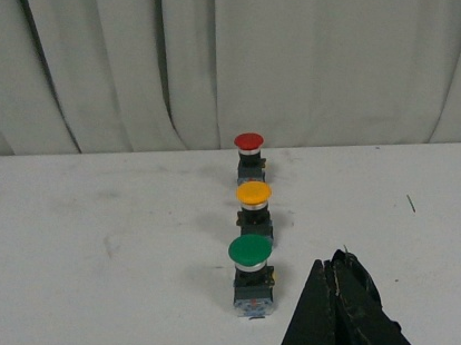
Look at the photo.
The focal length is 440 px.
Question: If the gripper fingers can only open to 2 cm, is the green button at pixel (249, 249) narrow enough to fit between them?
A. Yes
B. No
Answer: B

Question: From the red-capped button at pixel (249, 140), in which camera directions and by how much does the yellow button at pixel (253, 191) lie? Left/right, up/down, forward/back please.
A. 0.9 cm to the right; 6.2 cm down; 10.5 cm back
B. 0.9 cm to the right; 6.2 cm up; 10.5 cm back
Answer: A

Question: i need to know: does the red-capped button at pixel (249, 140) go farther from the camera or closer to the camera when it's moved to the green button at pixel (249, 249)?
A. closer
B. farther
Answer: A

Question: In this photo, which way must the green button at pixel (249, 249) travel vertically to reach the red-capped button at pixel (249, 140): up or down?
A. down
B. up
Answer: B

